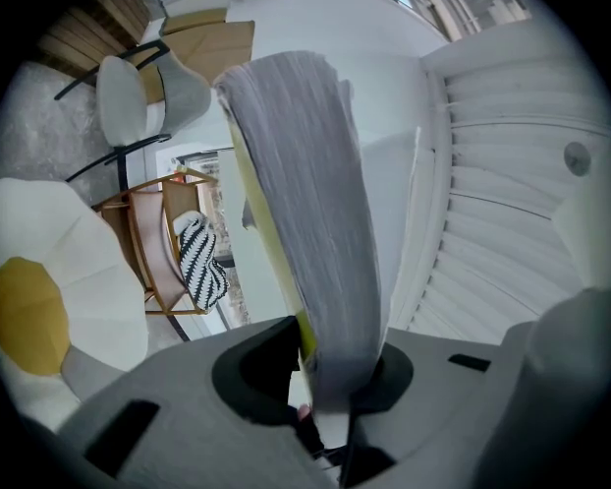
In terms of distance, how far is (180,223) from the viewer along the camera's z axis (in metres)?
0.59

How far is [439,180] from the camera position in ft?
3.85

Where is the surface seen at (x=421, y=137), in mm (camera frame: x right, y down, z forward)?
(1171, -1088, 1066)

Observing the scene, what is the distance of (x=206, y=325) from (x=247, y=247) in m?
0.87

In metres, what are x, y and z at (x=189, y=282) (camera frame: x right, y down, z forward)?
(-0.522, 0.172, 0.558)

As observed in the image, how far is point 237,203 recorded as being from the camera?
3.581 feet

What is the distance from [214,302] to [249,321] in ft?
3.74

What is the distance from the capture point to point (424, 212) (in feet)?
4.56

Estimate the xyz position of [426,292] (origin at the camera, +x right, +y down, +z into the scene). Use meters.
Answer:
(1.687, 0.674, 1.667)

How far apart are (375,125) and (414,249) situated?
55.03 inches

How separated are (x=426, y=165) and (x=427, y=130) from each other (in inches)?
15.52

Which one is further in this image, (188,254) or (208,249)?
(208,249)

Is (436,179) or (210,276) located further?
(436,179)

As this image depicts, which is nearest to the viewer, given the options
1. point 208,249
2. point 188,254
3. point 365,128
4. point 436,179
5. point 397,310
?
point 188,254

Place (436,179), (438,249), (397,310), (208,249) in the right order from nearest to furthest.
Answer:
(208,249), (436,179), (438,249), (397,310)

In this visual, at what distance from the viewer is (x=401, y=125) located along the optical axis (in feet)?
3.23

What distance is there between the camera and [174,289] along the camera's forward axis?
73.9 centimetres

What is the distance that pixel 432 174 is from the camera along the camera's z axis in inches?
48.34

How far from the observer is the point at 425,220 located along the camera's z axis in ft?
4.68

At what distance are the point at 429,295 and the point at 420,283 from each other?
9.96 inches

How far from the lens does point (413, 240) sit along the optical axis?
1.50 metres

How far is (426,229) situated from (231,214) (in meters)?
2.04

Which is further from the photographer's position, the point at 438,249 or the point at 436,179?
the point at 438,249
